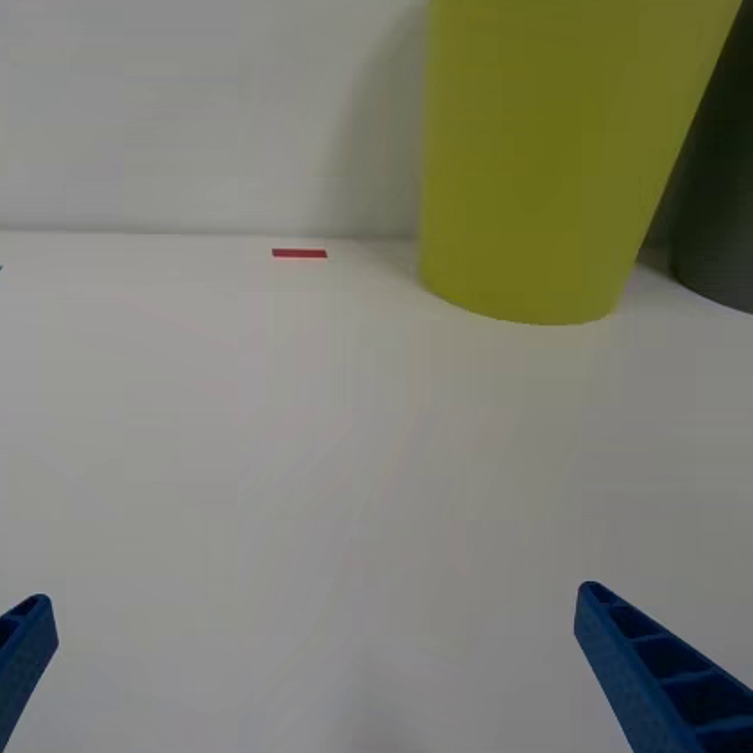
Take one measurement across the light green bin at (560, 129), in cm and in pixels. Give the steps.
Actual span ≈ 16.9 cm
Opposite edges: (425, 126), (684, 141)
Span in the image = sqrt((684 - 425)^2 + (141 - 126)^2) = 259 px
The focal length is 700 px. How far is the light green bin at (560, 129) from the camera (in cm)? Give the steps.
Depth = focal length * actual span / span in the image = 700 * 16.9 / 259 = 45.7 cm
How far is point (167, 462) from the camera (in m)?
0.34
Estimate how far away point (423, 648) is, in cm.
25.3
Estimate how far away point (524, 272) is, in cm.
48.5
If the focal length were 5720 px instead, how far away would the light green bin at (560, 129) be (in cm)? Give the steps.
Depth = focal length * actual span / span in the image = 5720 * 16.9 / 259 = 373.2 cm
